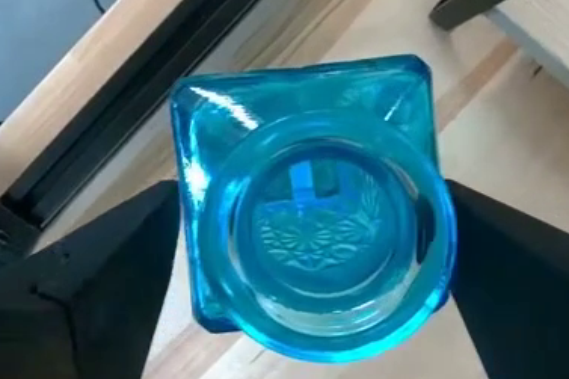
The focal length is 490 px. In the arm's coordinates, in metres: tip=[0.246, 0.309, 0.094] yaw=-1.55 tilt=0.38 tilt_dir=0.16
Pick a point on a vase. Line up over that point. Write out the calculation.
Vase: pixel (311, 219)
Where the gripper would land: (312, 204)
Gap right in the picture ≈ 0.000 m
Gap up in the picture ≈ 0.000 m
Picture right, in the arm's axes = (cos(yaw), sin(yaw)) = (cos(-1.55), sin(-1.55)) = (0.021, -1.000)
Picture up, in the arm's axes = (-sin(yaw), cos(yaw)) = (1.000, 0.021)
Move = gap right × picture right + gap up × picture up = 0.000 × (0.021, -1.000) + 0.000 × (1.000, 0.021) = (0.000, 0.000) m
Goal = tip + move = (0.246, 0.309) + (0.000, 0.000) = (0.246, 0.309) m
Length of the move = √(0.000² + 0.000²) = 0.000 m
Already lined up (within 0.02 m)? 0.000 < 0.02, so yes
